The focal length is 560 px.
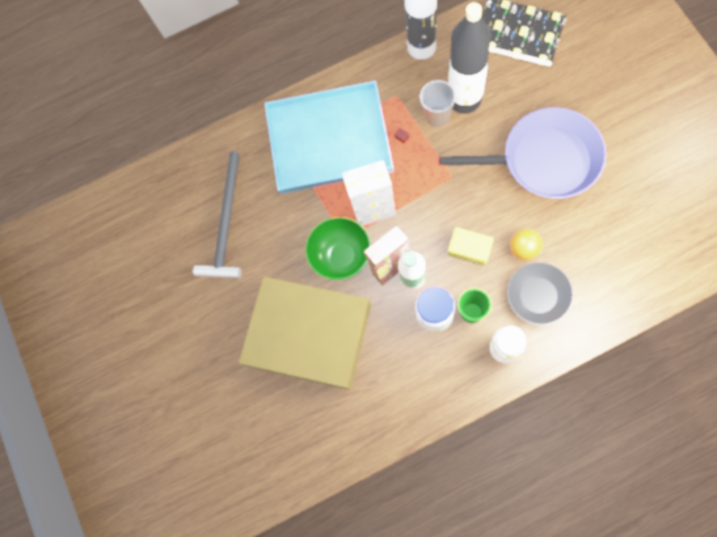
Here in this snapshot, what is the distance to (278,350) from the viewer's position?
128.5 centimetres

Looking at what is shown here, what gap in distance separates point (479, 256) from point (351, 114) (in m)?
0.512

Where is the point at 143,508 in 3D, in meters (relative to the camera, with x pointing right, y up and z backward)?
(-0.489, -0.548, -1.279)

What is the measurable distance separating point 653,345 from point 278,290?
57.84 inches

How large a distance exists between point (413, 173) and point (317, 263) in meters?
0.336

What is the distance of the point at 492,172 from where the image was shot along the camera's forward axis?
1421 millimetres

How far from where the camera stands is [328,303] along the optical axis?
1.304m

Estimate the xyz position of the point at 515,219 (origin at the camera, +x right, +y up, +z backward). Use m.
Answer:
(0.387, 0.121, -1.377)

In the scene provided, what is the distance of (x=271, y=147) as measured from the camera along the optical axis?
58.45 inches

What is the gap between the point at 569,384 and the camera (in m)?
2.003

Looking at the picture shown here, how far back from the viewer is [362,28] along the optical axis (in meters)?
2.564

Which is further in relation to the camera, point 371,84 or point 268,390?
point 371,84

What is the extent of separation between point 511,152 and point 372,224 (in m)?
0.390

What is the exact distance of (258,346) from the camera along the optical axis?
1.293 m

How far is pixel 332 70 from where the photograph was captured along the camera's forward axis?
156.3cm

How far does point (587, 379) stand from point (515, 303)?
0.908 meters

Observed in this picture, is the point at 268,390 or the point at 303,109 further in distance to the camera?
the point at 303,109

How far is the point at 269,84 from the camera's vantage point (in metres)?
2.535

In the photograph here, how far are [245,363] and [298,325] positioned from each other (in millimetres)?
145

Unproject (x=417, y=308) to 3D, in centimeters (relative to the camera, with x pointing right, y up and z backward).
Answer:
(13.1, -8.9, -124.5)
